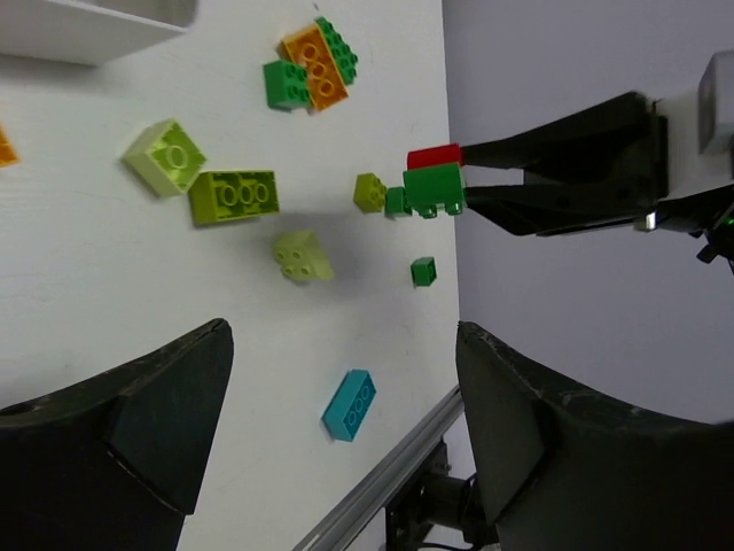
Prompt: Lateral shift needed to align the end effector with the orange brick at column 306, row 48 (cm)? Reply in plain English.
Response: It comes to 4.1 centimeters to the left.

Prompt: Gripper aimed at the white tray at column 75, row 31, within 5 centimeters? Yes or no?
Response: No.

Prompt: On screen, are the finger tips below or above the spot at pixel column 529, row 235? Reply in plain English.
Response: The finger tips appear below the spot at pixel column 529, row 235 in the picture.

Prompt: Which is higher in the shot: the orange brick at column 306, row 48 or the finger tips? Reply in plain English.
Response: In the shot, the orange brick at column 306, row 48 appears higher than the finger tips.

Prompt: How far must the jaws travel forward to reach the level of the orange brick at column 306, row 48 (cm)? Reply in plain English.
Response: 30.8 centimeters ahead.

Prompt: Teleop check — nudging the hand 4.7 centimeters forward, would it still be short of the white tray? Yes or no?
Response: Yes.

